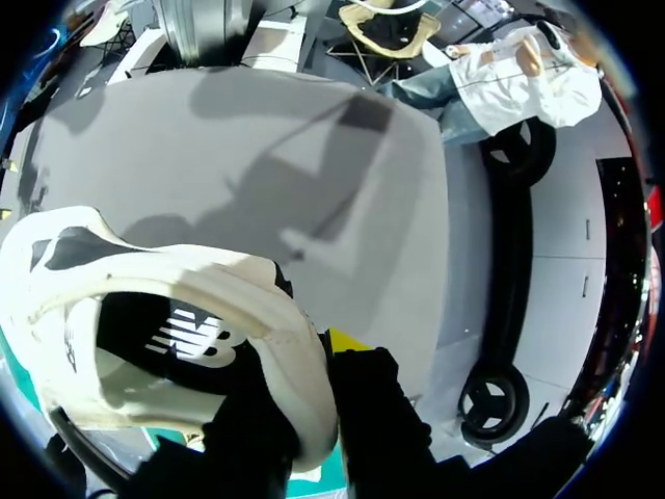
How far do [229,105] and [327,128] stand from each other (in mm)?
205

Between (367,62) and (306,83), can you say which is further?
(367,62)

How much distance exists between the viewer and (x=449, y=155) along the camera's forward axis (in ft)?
5.190

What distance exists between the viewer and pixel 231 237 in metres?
0.341

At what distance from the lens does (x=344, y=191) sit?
1.322ft

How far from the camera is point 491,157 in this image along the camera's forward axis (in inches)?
65.42

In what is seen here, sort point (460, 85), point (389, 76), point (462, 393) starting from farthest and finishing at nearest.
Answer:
point (462, 393)
point (389, 76)
point (460, 85)

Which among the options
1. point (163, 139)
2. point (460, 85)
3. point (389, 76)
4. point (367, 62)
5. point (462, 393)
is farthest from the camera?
point (462, 393)

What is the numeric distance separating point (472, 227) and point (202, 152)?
2021 millimetres

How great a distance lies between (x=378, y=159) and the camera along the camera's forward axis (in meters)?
0.428

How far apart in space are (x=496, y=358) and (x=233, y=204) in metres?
2.509

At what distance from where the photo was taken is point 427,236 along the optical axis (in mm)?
468

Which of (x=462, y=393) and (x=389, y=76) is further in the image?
(x=462, y=393)

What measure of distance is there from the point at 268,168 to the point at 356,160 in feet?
0.571

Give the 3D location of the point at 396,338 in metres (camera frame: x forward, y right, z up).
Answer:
(0.443, 0.157, -0.199)

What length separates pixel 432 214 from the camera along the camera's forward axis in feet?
1.556

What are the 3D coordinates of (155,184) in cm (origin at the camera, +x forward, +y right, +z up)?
(29.3, -30.3, 11.5)

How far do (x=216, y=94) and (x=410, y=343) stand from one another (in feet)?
2.274

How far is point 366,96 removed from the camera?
0.422 m

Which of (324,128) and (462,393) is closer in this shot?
(324,128)

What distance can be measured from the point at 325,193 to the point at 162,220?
299mm

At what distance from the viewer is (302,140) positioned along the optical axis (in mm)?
377

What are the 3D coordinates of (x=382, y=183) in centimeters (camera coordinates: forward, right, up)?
(43.0, 11.8, 13.5)
